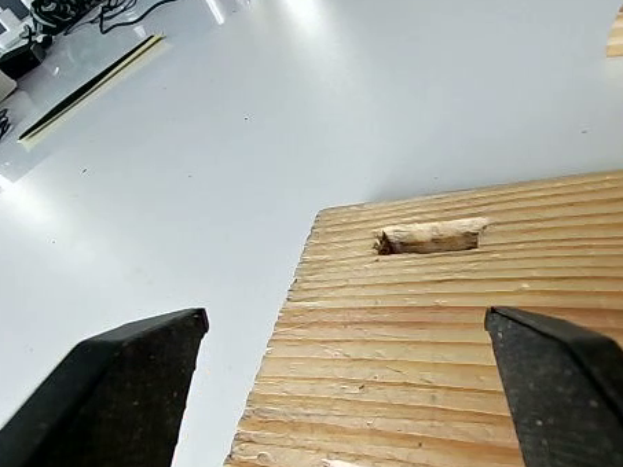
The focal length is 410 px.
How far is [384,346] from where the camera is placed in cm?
12.8

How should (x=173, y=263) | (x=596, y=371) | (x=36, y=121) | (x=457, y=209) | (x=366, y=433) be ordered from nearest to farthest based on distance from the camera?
(x=596, y=371) < (x=366, y=433) < (x=457, y=209) < (x=173, y=263) < (x=36, y=121)

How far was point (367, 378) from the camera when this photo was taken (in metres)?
0.122

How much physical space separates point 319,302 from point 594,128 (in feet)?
0.483

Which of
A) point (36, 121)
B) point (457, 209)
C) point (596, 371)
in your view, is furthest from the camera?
point (36, 121)

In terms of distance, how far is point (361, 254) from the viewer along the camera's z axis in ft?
0.537

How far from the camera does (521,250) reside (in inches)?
5.39

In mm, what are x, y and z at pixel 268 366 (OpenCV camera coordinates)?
(-15, 46, 140)

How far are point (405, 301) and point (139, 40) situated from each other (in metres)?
0.657

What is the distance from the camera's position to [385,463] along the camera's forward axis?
10.3 cm

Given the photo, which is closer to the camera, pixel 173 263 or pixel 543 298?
pixel 543 298

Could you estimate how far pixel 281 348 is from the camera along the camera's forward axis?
144mm

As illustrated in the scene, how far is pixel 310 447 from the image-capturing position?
11.3cm

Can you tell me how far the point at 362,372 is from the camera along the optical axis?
12.4cm

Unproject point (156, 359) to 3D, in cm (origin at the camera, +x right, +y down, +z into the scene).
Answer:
(-2.8, 2.3, 7.5)

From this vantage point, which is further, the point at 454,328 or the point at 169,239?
the point at 169,239

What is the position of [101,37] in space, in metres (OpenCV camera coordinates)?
(-0.353, -0.325, 0.778)

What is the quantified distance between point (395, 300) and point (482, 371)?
38 mm

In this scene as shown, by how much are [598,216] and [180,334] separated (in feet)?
0.441

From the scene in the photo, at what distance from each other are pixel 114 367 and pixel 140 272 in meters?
0.209

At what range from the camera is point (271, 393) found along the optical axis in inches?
5.17

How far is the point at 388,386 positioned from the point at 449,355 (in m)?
0.020

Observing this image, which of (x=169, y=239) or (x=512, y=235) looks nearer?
(x=512, y=235)
